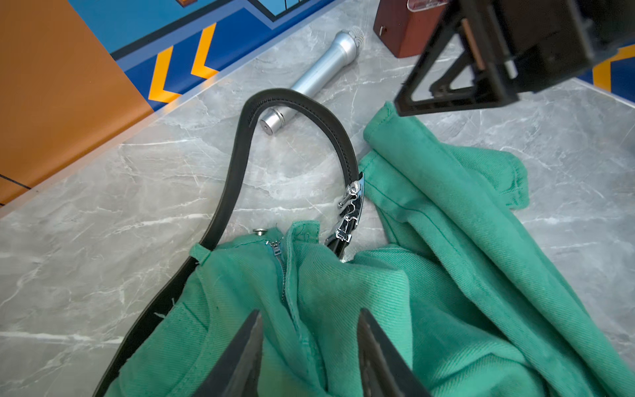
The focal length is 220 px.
Say the depth of the surface at <368, 242>. Report lengths in inches. Reply in plain English. The surface at <368, 242> sits about 10.4 inches away.
Next, the distance between the surface at <314, 96> and the surface at <454, 345>. Report lengths in inches. Reply in plain English. roughly 12.9 inches
How distant is the surface at <156, 242> from the surface at <116, 196>, in inches? Reply in plain English. approx 3.8 inches
